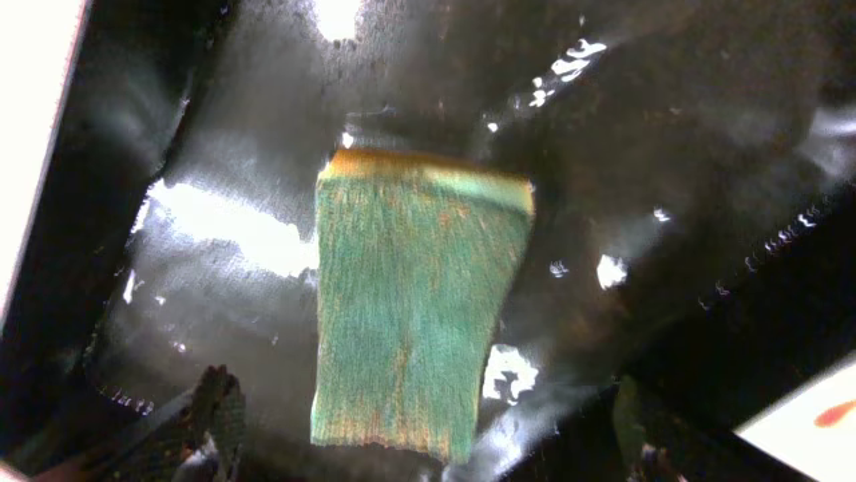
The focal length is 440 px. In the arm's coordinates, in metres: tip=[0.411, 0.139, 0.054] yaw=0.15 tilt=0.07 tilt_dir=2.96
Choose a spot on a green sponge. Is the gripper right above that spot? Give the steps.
Green sponge: at (423, 225)
Where the gripper would land: (434, 318)
Offset right in the picture ≈ -0.004 m
Offset up in the picture ≈ 0.029 m
Picture right, in the arm's axes = (cos(yaw), sin(yaw)) = (cos(0.15), sin(0.15)) = (0.989, 0.149)
Picture up, in the arm's axes = (-sin(yaw), cos(yaw)) = (-0.149, 0.989)
Move = offset right × picture right + offset up × picture up = -0.004 × (0.989, 0.149) + 0.029 × (-0.149, 0.989) = (-0.008, 0.028) m
Target = tip + move = (0.411, 0.139) + (-0.008, 0.028) = (0.403, 0.167) m
Length of the move = √((-0.008)² + 0.028²) = 0.029 m
Lined up (within 0.02 m)? 0.029 ≥ 0.02, so no
